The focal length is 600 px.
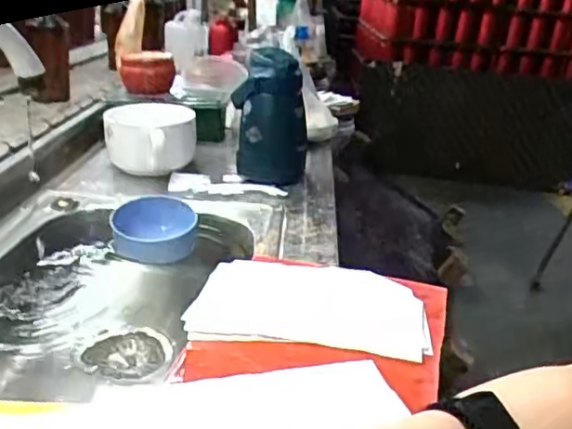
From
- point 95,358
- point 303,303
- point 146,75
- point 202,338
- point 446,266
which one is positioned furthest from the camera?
point 446,266

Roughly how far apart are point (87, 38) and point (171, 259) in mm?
1515

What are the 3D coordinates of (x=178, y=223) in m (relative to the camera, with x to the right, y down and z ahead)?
(-0.146, 0.012, 0.815)

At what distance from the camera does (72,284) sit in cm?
68.0

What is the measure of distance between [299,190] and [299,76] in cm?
17.3

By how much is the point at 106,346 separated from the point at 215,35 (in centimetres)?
123.3

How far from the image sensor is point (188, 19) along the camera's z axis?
141.3 centimetres

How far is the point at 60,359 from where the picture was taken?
0.585 m

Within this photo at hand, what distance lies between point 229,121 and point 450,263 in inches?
52.19

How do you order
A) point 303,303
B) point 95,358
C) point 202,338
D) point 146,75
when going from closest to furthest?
point 202,338 → point 95,358 → point 303,303 → point 146,75

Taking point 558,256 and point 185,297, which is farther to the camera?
point 558,256

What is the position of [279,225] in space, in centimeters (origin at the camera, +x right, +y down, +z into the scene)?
(-0.8, 1.4, 77.5)

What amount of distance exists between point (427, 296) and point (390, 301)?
4.0 centimetres

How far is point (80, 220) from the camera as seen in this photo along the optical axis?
0.820 metres

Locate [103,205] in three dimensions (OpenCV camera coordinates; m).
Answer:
(-0.261, -0.013, 0.854)

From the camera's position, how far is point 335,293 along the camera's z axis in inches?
26.26

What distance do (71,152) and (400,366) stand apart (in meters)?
0.669

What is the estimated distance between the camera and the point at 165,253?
763 millimetres

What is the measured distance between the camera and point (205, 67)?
145.6 centimetres

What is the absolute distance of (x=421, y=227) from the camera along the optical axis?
260.5 cm

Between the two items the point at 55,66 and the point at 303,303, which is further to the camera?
the point at 55,66

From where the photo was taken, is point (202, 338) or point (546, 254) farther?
point (546, 254)

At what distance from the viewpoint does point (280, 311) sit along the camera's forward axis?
683 millimetres
